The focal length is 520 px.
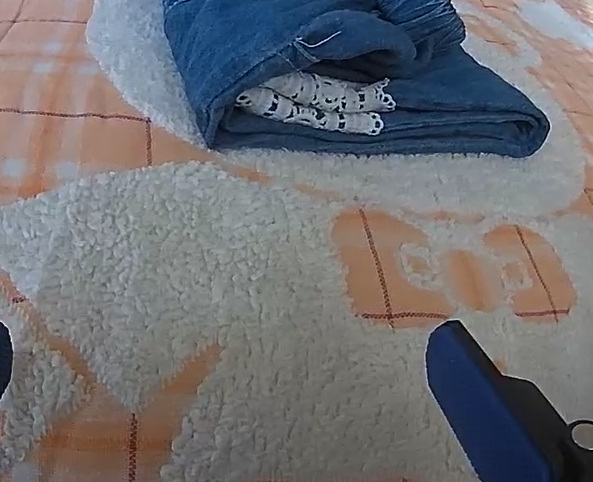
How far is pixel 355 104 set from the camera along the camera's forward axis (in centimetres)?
20.7

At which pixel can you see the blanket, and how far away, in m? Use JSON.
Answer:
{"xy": [141, 302], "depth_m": 0.144}

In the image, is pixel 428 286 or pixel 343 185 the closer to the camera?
pixel 428 286

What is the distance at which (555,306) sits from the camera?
190 mm

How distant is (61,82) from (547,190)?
0.781ft

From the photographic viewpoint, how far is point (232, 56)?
172mm

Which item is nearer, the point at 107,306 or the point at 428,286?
the point at 107,306

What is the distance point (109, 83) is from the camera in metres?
0.200

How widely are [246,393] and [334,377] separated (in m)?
0.027

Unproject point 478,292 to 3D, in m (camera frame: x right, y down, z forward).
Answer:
(0.068, 0.020, 0.184)

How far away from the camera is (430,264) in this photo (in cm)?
18.7

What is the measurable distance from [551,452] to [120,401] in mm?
105

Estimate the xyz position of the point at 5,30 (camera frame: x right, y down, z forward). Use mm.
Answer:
(-142, -102, 210)

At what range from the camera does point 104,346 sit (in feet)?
0.440

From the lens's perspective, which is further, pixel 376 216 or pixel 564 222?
pixel 564 222

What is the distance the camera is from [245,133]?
0.643 ft

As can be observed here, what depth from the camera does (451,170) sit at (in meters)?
0.228

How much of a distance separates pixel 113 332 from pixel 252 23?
0.117 meters
